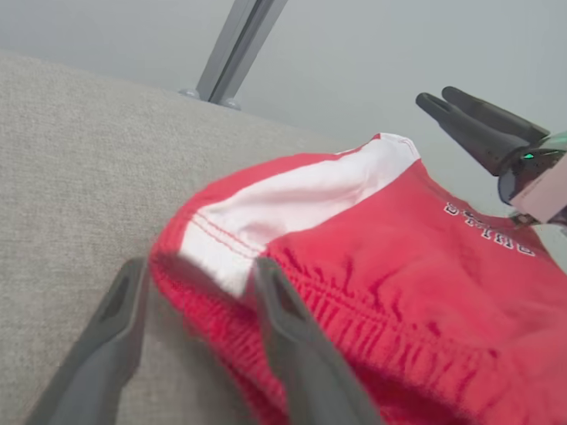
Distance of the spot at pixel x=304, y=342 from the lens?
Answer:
0.078 m
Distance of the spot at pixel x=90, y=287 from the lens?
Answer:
0.113 m
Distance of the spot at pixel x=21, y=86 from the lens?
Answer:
0.169 m
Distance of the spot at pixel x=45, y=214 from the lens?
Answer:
0.122 m
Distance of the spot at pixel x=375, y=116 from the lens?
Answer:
0.756 m
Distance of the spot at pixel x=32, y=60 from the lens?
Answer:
0.191 m
